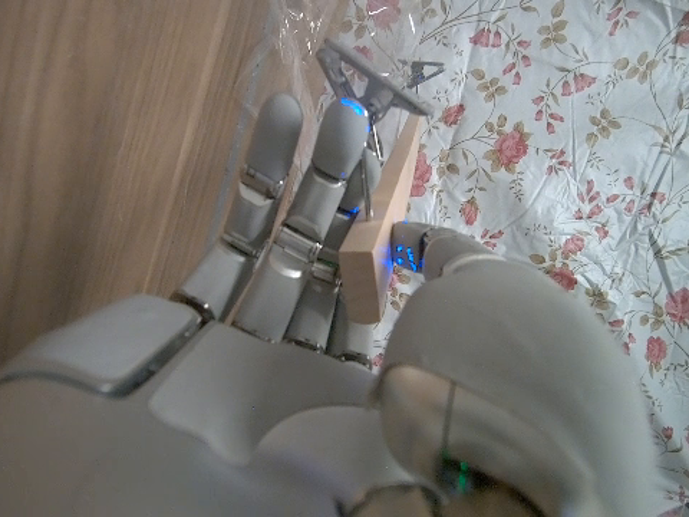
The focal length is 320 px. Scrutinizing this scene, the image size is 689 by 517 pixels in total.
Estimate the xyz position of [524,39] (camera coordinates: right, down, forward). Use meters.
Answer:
(0.320, -0.360, 0.599)

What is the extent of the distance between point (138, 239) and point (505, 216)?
0.590m

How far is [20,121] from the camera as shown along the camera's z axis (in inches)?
5.60

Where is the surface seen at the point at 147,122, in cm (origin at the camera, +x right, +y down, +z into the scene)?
(-13.6, -8.5, 21.6)

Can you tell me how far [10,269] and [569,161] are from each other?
0.741 m

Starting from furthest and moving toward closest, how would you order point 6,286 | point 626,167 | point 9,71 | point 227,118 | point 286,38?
point 626,167
point 286,38
point 227,118
point 6,286
point 9,71

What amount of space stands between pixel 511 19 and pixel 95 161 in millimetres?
690

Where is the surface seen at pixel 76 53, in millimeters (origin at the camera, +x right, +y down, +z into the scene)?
(-135, -95, 158)

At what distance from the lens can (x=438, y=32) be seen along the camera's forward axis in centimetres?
60.3

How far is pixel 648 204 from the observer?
596mm

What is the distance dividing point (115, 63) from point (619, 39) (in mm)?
771

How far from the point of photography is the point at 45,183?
16.1 cm

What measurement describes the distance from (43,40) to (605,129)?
75.7 cm

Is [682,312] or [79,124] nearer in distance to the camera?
[79,124]

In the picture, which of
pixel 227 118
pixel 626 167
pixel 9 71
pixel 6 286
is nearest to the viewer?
pixel 9 71

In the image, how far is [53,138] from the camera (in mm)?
158

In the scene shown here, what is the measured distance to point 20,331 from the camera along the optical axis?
0.556ft

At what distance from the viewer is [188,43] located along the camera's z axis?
23.1 centimetres

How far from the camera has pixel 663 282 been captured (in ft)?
1.993

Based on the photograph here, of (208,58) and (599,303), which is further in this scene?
(599,303)

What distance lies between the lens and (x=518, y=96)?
608 mm

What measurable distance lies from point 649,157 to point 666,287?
220 millimetres

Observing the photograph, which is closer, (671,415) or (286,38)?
(286,38)
